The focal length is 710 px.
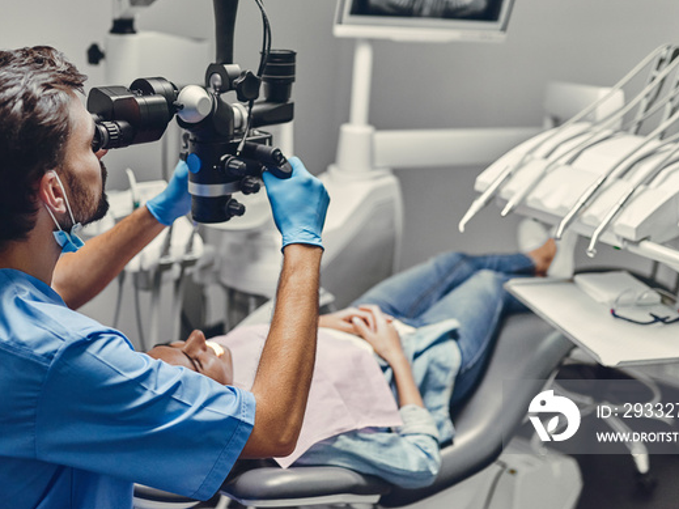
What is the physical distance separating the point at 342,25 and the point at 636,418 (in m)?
1.61

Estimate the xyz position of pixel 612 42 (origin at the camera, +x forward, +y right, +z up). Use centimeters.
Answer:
(263, 99, 77)

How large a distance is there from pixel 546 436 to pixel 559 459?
11cm

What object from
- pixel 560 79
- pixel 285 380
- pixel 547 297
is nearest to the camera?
pixel 285 380

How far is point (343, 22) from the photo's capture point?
201cm

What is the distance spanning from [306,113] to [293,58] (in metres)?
1.61

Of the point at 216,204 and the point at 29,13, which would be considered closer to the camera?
the point at 216,204

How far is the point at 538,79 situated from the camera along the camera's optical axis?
2.76 metres

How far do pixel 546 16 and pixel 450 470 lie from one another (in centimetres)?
190

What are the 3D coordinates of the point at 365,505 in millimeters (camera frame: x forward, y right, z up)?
(1498, 54, -528)

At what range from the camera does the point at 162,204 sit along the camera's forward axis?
125 cm

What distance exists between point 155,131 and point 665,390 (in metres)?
2.29

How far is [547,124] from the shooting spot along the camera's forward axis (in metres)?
2.40

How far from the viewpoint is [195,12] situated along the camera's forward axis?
2055mm

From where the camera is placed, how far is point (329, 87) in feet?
9.01

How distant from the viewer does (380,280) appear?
7.76ft

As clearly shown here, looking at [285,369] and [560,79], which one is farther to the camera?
[560,79]

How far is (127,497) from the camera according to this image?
3.11ft

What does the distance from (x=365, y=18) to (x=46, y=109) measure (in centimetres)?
136

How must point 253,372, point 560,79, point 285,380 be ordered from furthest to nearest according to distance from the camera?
point 560,79 → point 253,372 → point 285,380

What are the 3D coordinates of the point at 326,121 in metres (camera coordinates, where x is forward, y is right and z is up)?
(2.77, -0.05, 0.53)

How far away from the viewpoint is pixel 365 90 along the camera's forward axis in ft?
7.16
